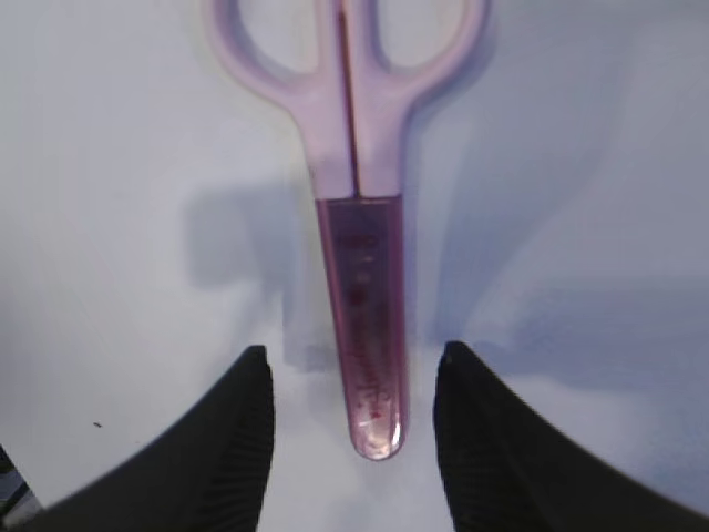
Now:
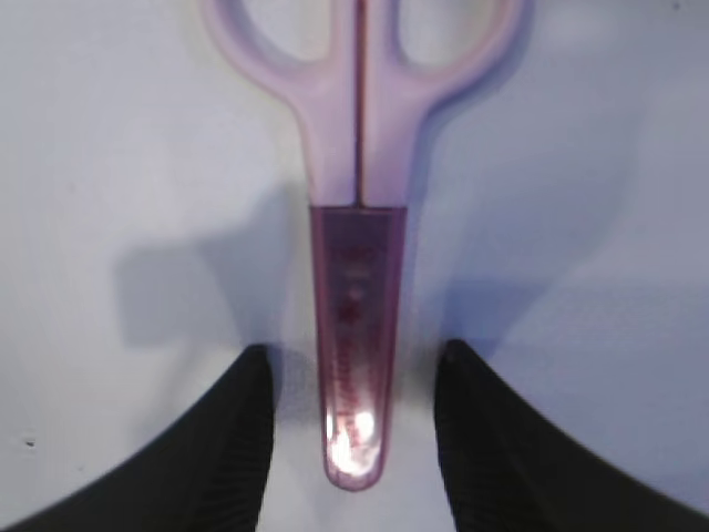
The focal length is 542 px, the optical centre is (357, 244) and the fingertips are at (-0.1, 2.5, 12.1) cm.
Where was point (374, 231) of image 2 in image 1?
[374, 219]
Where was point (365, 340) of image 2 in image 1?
[375, 320]
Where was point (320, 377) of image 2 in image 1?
[339, 353]
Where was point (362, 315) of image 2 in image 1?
[370, 297]
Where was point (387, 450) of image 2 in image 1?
[406, 422]
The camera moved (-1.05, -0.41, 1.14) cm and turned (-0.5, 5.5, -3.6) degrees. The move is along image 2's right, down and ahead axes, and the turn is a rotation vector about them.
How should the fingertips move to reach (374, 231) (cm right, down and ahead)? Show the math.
Same point in image 1: (374, 219)
Lens distortion: small
With the camera's turn undone = (374, 219) rotated by (0.5, -5.5, 3.6) degrees = (324, 214)
Shift in x = 324 - 374 = -50 px
Pixels from centre = 324 - 357 = -33 px
Depth = (focal length * move right - pixels from centre * move ahead) / shift = (542 * (-1.05) - (-33) * 1.14) / (-50) = (-569.1 - (-37.62)) / (-50) = -531.48 / (-50) = 10.6 cm
Right of the camera = (x - centre x) * depth / focal length = (374 - 357) * 10.6 / 542 = 0.3 cm
Down from the camera = (y - centre y) * depth / focal length = (231 - 244) * 10.6 / 542 = -0.3 cm
Offset = (right, down, depth) - fingertips = (0.3, -0.3, 10.6) - (-0.1, 2.5, 12.1) = (0.4, -2.8, -1.5) cm
Would closing now pinch that exact spot? no
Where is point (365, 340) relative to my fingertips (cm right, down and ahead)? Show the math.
Same point in image 1: (375, 320)
Lens distortion: small
With the camera's turn undone = (375, 320) rotated by (0.5, -5.5, 3.6) degrees = (318, 315)
Shift in x = 318 - 365 = -47 px
Pixels from centre = 318 - 357 = -39 px
Depth = (focal length * move right - pixels from centre * move ahead) / shift = (542 * (-1.05) - (-39) * 1.14) / (-47) = (-569.1 - (-44.46)) / (-47) = -524.64 / (-47) = 11.2 cm
Right of the camera = (x - centre x) * depth / focal length = (365 - 357) * 11.2 / 542 = 0.2 cm
Down from the camera = (y - centre y) * depth / focal length = (340 - 244) * 11.2 / 542 = 2.0 cm
Offset = (right, down, depth) - fingertips = (0.2, 2.0, 11.2) - (-0.1, 2.5, 12.1) = (0.3, -0.5, -0.9) cm
Would closing now pinch that exact spot? yes
